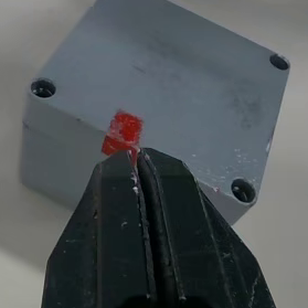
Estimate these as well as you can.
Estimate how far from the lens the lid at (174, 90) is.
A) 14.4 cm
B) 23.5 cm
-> A
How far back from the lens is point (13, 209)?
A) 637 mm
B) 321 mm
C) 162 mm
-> C
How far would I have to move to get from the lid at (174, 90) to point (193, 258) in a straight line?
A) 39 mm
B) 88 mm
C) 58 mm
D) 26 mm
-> B
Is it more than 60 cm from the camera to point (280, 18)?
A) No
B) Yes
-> A
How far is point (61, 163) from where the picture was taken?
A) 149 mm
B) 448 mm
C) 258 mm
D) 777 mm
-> A
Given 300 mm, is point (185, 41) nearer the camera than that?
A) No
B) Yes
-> B
